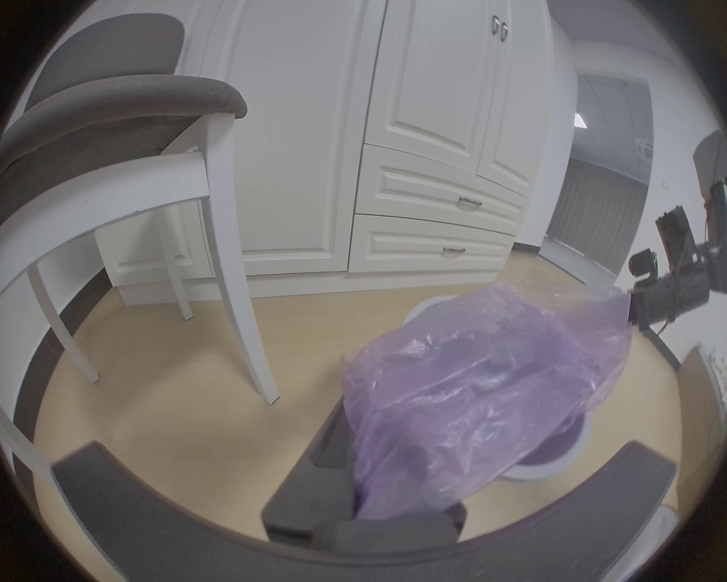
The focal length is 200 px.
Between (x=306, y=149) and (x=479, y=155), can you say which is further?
(x=479, y=155)

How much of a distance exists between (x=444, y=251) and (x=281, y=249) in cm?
54.9

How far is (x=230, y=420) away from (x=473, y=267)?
0.940 meters

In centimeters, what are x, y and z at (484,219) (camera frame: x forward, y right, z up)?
(64.9, 46.5, 27.5)

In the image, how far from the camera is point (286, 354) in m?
0.418

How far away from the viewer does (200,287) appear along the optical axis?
482 mm

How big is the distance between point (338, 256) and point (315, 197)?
0.182 meters

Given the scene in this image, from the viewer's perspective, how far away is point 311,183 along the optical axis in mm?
432

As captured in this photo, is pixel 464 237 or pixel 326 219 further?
pixel 464 237

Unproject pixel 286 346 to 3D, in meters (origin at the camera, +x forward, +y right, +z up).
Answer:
(0.434, -0.178, -0.128)

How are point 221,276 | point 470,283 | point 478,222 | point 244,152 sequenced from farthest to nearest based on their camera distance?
point 470,283 > point 478,222 > point 244,152 > point 221,276

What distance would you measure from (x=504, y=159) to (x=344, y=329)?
0.806m

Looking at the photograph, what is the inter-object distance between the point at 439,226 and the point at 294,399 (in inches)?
25.05

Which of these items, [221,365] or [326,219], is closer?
[221,365]

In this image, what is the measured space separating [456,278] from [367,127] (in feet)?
2.149

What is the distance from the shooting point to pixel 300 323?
0.508m

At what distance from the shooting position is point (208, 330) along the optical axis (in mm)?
424

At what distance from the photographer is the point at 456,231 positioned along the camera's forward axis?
25.33 inches

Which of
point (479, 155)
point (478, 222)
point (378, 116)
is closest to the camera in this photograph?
point (378, 116)

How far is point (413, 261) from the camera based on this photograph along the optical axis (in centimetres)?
66.2

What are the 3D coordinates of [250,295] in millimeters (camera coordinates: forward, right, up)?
(555, -343, -11)

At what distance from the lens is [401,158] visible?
45.3 centimetres

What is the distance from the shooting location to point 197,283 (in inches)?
18.56
